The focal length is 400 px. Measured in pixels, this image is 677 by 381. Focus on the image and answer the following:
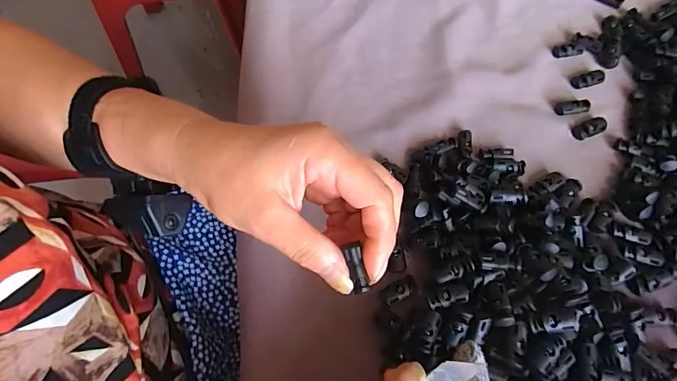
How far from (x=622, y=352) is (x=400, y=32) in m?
0.322

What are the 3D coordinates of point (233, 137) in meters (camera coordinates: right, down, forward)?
(-0.056, -0.028, 0.214)

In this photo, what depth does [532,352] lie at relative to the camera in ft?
0.795

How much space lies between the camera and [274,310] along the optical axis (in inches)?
11.34

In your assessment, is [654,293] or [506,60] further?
[506,60]

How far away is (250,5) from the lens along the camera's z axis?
1.363ft

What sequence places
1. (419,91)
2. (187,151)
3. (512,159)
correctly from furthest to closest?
(419,91)
(512,159)
(187,151)

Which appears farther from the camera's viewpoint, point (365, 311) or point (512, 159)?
point (512, 159)

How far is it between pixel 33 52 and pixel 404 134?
0.900 feet

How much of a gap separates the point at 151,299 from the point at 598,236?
34.6 cm

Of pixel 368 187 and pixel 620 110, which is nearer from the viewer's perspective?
pixel 368 187

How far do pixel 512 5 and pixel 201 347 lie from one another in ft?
1.470

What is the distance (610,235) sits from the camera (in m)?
0.303

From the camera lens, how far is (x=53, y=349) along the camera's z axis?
20.3 centimetres

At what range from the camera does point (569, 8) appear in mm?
414

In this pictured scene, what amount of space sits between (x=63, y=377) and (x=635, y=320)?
1.129ft

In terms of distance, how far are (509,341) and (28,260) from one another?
270 millimetres

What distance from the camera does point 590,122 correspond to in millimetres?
344

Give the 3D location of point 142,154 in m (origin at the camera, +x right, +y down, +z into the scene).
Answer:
(-0.113, -0.021, 0.233)

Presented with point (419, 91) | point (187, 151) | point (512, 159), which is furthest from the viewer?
point (419, 91)

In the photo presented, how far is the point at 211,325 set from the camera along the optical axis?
1.285ft

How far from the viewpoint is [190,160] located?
0.705 feet

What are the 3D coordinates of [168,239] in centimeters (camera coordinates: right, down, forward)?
(-16.5, 4.7, 38.9)
